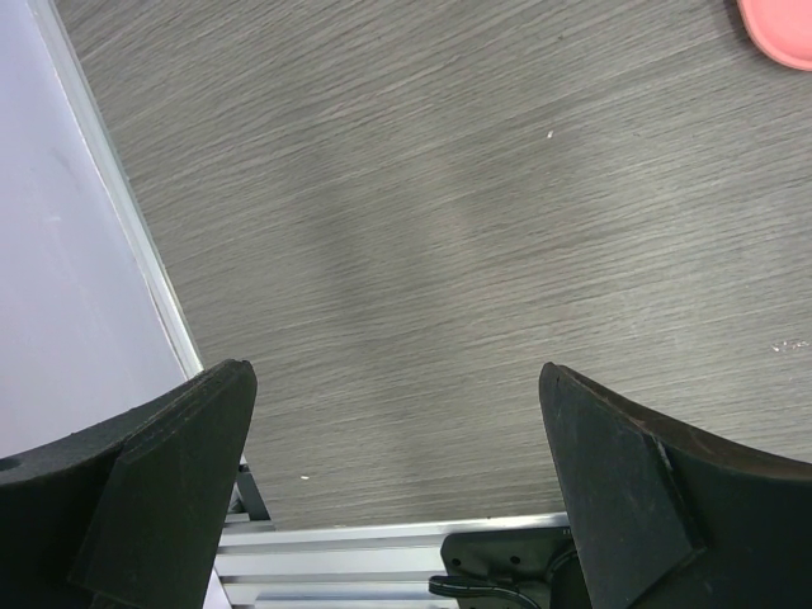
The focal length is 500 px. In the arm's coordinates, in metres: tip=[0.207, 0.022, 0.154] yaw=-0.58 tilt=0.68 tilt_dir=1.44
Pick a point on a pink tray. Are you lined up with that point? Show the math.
Pink tray: at (779, 24)
Where the gripper would land, going straight down: (481, 276)
Offset right in the picture ≈ 0.120 m
Offset up in the picture ≈ 0.116 m
Picture right, in the arm's axes = (cos(yaw), sin(yaw)) = (cos(-0.58), sin(-0.58)) = (0.836, -0.548)
Picture up, in the arm's axes = (-sin(yaw), cos(yaw)) = (0.548, 0.836)
Move = offset right × picture right + offset up × picture up = 0.120 × (0.836, -0.548) + 0.116 × (0.548, 0.836) = (0.164, 0.031) m
Target = tip + move = (0.207, 0.022) + (0.164, 0.031) = (0.371, 0.053) m
Length of the move = √(0.164² + 0.031²) = 0.167 m
Lined up (within 0.02 m)? 0.167 ≥ 0.02, so no
